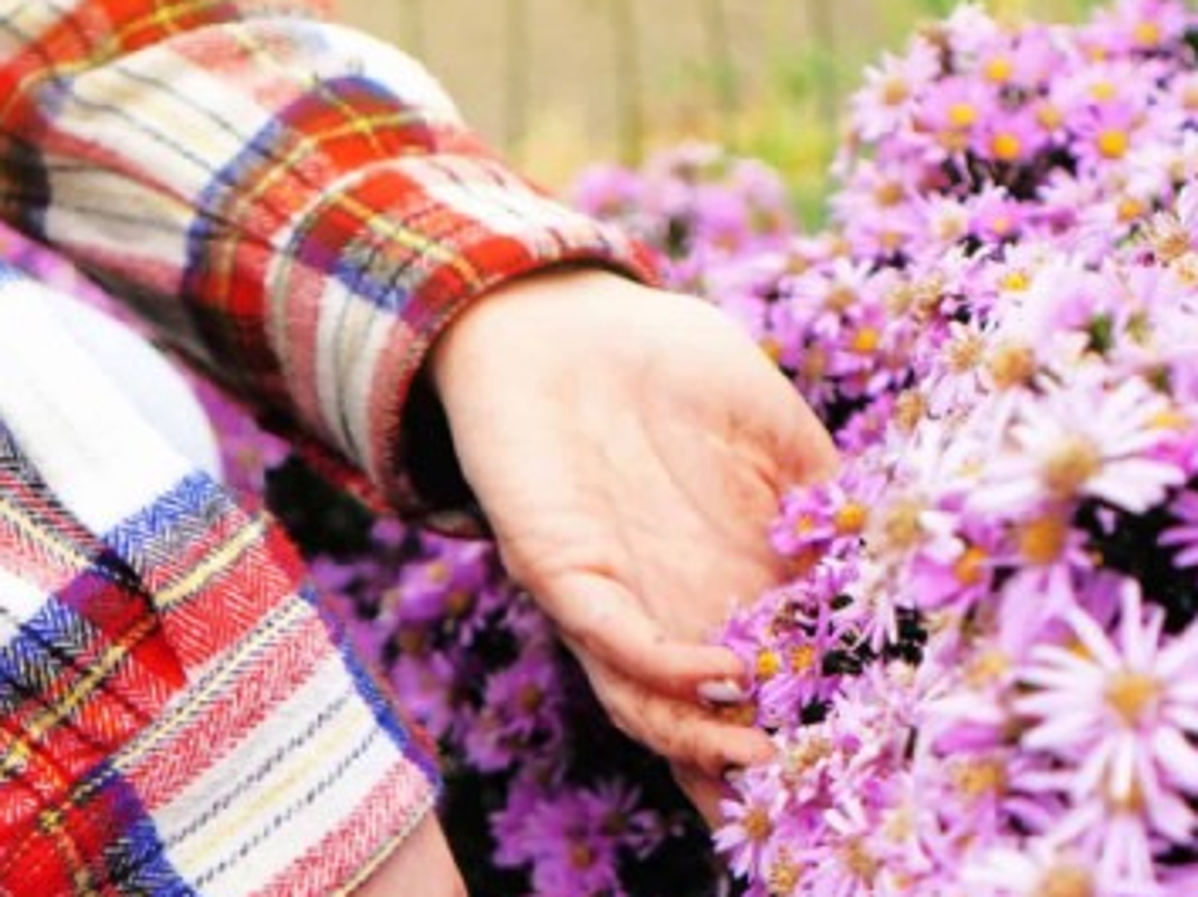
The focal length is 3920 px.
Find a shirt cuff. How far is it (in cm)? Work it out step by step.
Pixel: (407, 302)
Edge pixels: (343, 482), (495, 160)
Apparent size = √((495 − 343)² + (482 − 160)²) = 356 px
Actual size ≈ 9.9 cm
Depth = focal length × actual size / apparent size = 3920 × 9.9 / 356 = 109.0 cm
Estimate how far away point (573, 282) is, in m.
1.078
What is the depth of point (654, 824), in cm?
108.3
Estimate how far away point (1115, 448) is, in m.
0.782
